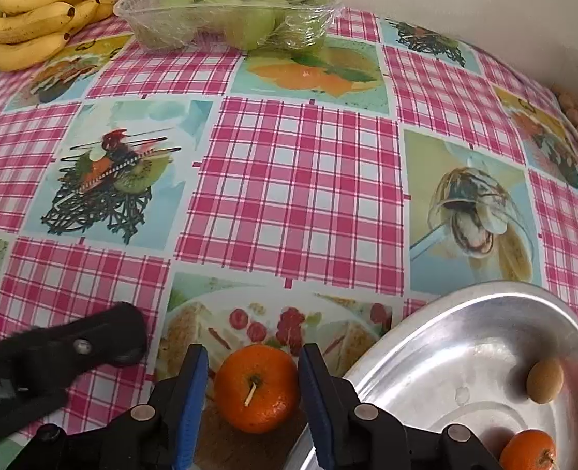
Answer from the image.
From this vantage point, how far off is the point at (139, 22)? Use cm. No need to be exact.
~19 cm
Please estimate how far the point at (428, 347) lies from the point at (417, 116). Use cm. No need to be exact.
~16 cm
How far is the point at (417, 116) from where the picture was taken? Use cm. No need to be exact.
~21 cm
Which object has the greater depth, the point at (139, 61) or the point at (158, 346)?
the point at (139, 61)
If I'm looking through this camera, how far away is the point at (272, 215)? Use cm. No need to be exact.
~17 cm
